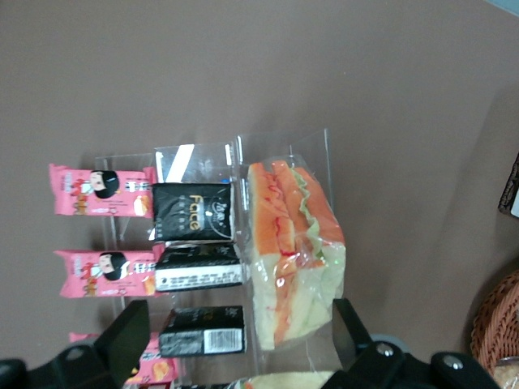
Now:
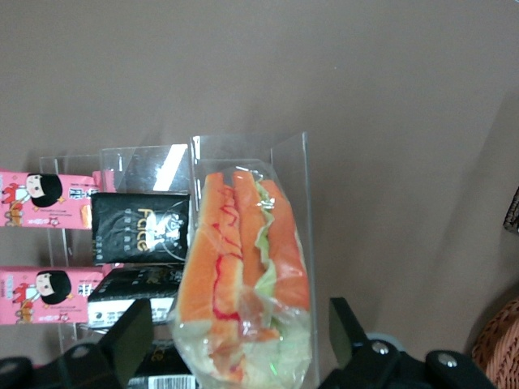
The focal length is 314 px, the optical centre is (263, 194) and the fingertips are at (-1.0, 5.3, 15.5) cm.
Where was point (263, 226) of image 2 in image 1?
[303, 198]
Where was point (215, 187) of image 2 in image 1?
[259, 173]
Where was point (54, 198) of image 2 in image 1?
[113, 190]
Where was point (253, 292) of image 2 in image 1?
[305, 236]
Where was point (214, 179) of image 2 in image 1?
[257, 167]
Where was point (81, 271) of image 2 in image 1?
[135, 253]
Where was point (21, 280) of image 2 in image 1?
[87, 260]
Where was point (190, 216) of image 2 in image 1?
[232, 201]
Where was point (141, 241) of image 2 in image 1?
[193, 221]
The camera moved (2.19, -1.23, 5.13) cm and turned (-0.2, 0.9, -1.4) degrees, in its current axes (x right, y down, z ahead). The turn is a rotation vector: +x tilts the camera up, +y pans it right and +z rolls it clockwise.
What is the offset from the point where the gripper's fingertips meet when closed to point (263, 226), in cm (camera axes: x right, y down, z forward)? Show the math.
Same point in image 1: (303, 198)
Lens distortion: small
With the camera's turn undone = (303, 198) rotated by (0.2, -0.9, 1.4) degrees = (298, 198)
Parallax in x = 298 − 263 = 35 px
Pixels from centre = 298 − 263 = 35 px
Depth = (focal length × move right − pixels from centre × move ahead) ÷ parallax = (314 × 2.19 − 35 × 5.13) ÷ 35 = (687.66 − 179.55) ÷ 35 = 508.11 ÷ 35 = 14.5 cm
Right of the camera = (x − centre x) × depth ÷ focal length = (263 − 263) × 14.5 ÷ 314 = 0.0 cm
Down from the camera = (y − centre y) × depth ÷ focal length = (226 − 194) × 14.5 ÷ 314 = 1.5 cm
Offset = (right, down, depth) − fingertips = (0.0, 1.5, 14.5) − (-1.0, 5.3, 15.5) = (1.0, -3.8, -1.0) cm
Between the fingers? no
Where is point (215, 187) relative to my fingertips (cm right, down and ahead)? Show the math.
Same point in image 1: (259, 173)
Lens distortion: small
With the camera's turn undone = (259, 173) rotated by (0.2, -0.9, 1.4) degrees = (255, 172)
Parallax in x = 255 − 215 = 40 px
Pixels from centre = 255 − 263 = -8 px
Depth = (focal length × move right − pixels from centre × move ahead) ÷ parallax = (314 × 2.19 − (-8) × 5.13) ÷ 40 = (687.66 − (-41.04)) ÷ 40 = 728.7 ÷ 40 = 18.2 cm
Right of the camera = (x − centre x) × depth ÷ focal length = (215 − 263) × 18.2 ÷ 314 = -2.8 cm
Down from the camera = (y − centre y) × depth ÷ focal length = (187 − 194) × 18.2 ÷ 314 = -0.4 cm
Offset = (right, down, depth) − fingertips = (-2.8, -0.4, 18.2) − (-1.0, 5.3, 15.5) = (-1.8, -5.7, 2.7) cm
Between the fingers? no
